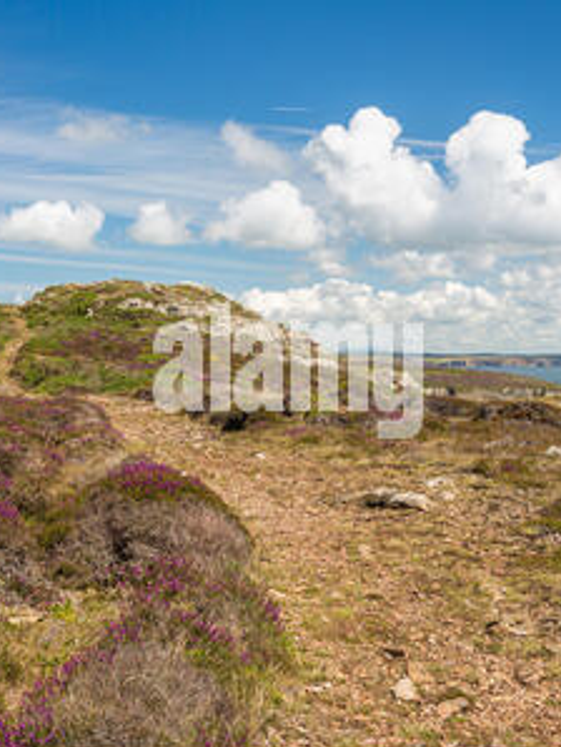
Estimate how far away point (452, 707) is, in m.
5.699
